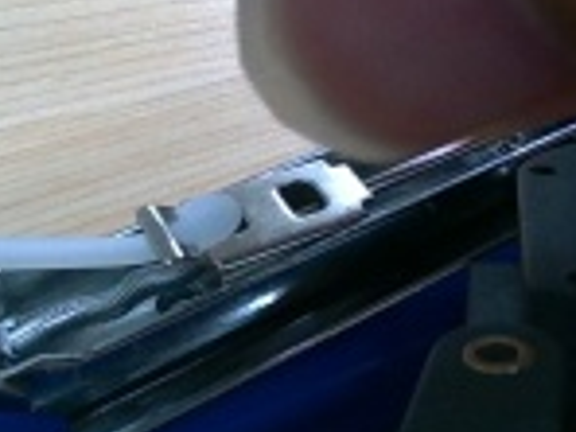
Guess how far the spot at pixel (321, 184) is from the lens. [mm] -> 91 mm
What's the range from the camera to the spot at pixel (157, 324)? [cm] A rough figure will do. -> 8 cm
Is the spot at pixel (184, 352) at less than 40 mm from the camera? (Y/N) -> N
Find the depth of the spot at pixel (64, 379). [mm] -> 81 mm
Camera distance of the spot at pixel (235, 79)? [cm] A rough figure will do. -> 18 cm
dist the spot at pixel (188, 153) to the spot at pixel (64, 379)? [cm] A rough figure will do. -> 8 cm
